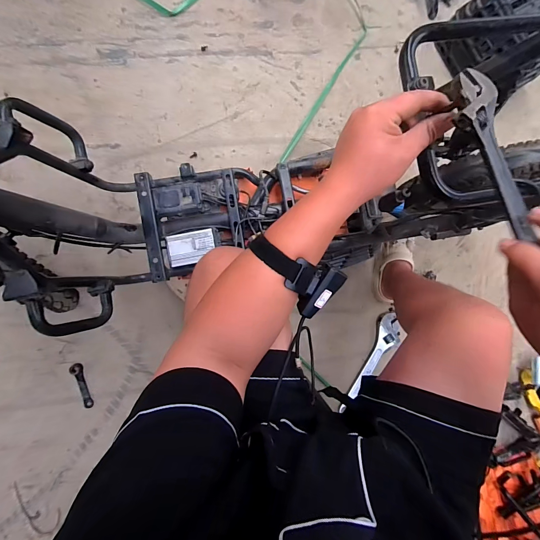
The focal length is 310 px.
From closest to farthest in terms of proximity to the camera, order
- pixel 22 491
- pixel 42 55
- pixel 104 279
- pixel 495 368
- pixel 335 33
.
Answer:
pixel 495 368 < pixel 104 279 < pixel 22 491 < pixel 42 55 < pixel 335 33

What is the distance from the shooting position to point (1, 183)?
84.2cm

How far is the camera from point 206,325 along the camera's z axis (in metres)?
0.314

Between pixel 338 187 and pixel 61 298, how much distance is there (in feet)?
1.985

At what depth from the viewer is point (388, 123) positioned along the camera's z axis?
0.295 meters

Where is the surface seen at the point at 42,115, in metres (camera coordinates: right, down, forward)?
(-0.372, -0.253, 0.500)

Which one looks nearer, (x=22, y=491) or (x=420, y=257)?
(x=22, y=491)

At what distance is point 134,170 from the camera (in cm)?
90.1

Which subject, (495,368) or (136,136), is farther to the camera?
(136,136)

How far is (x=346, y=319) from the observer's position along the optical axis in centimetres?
101.3

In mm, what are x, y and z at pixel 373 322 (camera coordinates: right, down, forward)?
(333, 168, 979)

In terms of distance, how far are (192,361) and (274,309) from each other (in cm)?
10.5

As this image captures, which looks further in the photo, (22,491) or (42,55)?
(42,55)

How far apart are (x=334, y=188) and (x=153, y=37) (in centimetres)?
98.5

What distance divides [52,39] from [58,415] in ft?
3.532

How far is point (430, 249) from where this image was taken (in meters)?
1.023

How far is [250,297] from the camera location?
334 mm

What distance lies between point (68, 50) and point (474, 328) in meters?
1.267

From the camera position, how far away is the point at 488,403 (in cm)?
46.0

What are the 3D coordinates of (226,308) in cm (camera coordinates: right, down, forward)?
(-4.6, 4.1, 32.2)

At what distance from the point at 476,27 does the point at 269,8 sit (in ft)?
2.951

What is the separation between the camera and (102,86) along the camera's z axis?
36.20 inches

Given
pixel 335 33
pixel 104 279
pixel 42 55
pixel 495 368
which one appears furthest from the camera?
pixel 335 33
